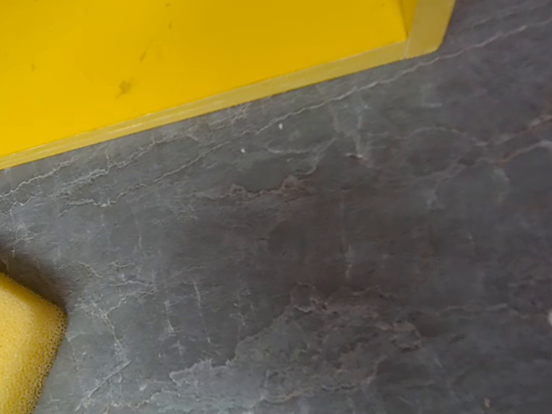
**Is pixel (530, 152) less than 12 in away from where the picture was taken?**
yes

**Along the viewing direction, how far away is pixel (37, 306)? Give it in inches.**
6.5 in

**In this photo, does pixel (517, 132) lie less than 4 in from the point the shot was taken from?**
no

**Depth of pixel (185, 385) from the viewer? Give it in inches.**
6.6 in

**how far away is pixel (270, 280) from the camera in this shot
Give it in inches.**
6.9 in

**how far is it pixel (270, 280) to pixel (517, 132)
Give it in inches.**
3.9 in

